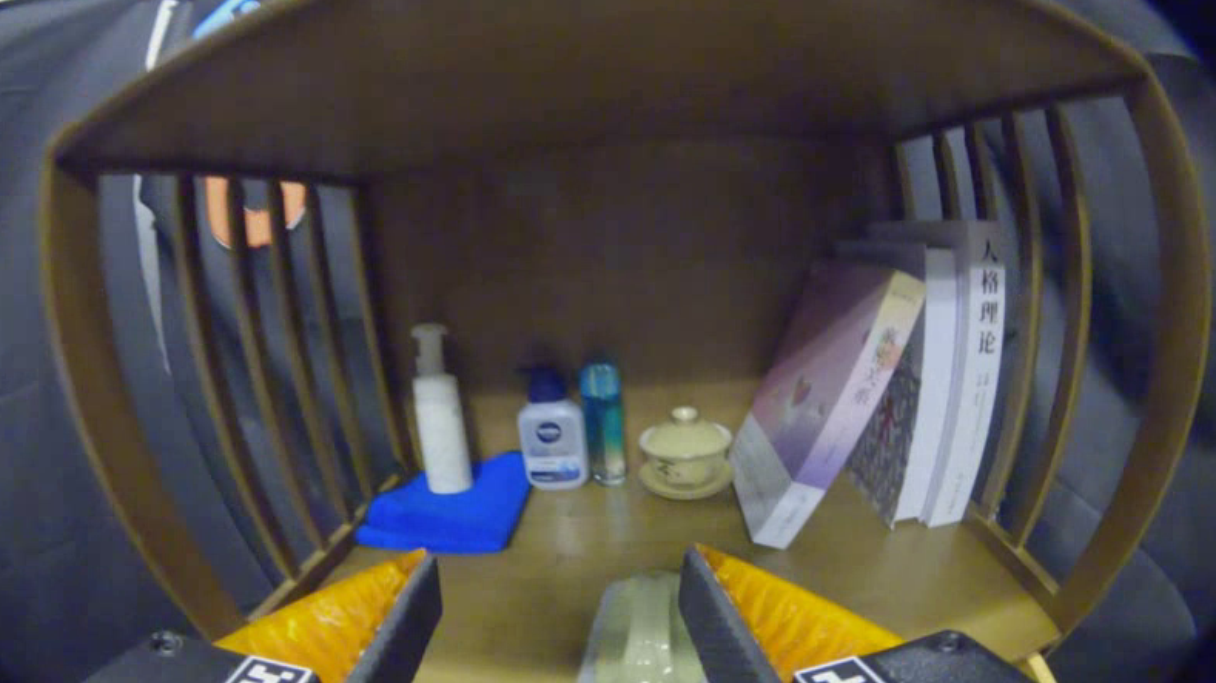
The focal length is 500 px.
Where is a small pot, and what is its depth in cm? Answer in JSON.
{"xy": [683, 446], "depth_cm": 41.9}
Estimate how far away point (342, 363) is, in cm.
42.0
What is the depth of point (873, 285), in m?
0.29
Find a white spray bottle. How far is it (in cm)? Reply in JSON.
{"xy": [436, 392], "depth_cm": 45.6}
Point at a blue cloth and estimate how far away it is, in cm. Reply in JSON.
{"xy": [415, 520], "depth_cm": 39.4}
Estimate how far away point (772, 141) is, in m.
0.40
